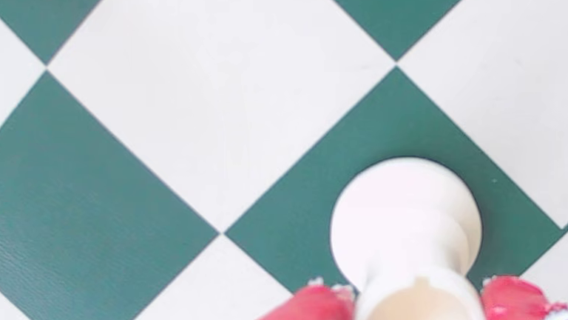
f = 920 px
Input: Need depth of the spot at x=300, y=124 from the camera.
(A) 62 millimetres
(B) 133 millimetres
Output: B
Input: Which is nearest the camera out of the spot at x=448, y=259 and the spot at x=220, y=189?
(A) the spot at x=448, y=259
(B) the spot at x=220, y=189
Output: A
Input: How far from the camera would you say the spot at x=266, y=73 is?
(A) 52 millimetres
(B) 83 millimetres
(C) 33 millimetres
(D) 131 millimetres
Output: D
